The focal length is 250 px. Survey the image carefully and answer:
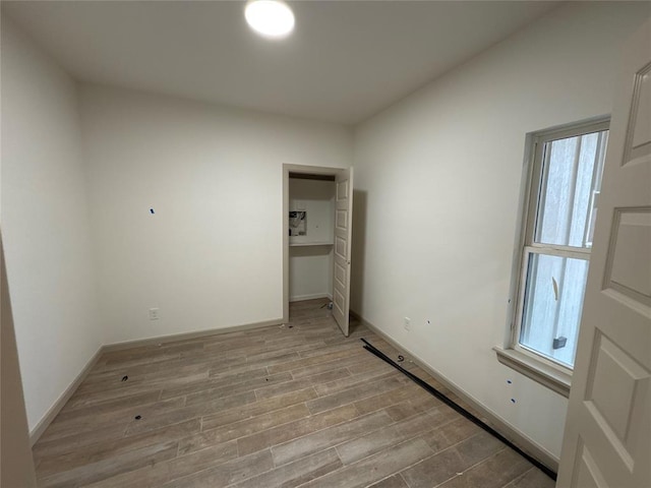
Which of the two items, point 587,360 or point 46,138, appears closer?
point 587,360

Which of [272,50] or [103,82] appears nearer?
[272,50]

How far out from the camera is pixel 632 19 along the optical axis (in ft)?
3.81

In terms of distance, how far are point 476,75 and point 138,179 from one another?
3138 mm

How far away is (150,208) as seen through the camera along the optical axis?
8.68 feet

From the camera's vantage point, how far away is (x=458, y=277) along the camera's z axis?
205 cm

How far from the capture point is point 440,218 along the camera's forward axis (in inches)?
86.4

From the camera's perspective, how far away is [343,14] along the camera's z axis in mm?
1490

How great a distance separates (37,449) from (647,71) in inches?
132

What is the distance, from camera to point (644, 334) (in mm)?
672

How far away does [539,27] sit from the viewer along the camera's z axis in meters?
1.48

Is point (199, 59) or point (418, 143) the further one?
point (418, 143)

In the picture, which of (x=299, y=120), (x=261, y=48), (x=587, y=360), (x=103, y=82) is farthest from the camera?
(x=299, y=120)

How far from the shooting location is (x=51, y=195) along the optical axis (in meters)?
1.90

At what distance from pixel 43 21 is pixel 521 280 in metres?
3.47

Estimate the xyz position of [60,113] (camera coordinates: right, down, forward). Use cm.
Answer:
(-213, -105, 203)

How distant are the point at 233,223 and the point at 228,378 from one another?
5.39ft

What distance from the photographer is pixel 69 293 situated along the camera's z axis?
82.4 inches

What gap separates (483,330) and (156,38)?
10.2 ft

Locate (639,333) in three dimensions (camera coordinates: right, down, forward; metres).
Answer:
(0.86, 0.25, 0.69)

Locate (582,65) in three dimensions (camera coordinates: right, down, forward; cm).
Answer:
(134, -93, 132)

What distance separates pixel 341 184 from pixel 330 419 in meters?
2.49

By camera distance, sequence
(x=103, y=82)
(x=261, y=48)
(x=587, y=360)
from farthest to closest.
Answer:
(x=103, y=82), (x=261, y=48), (x=587, y=360)
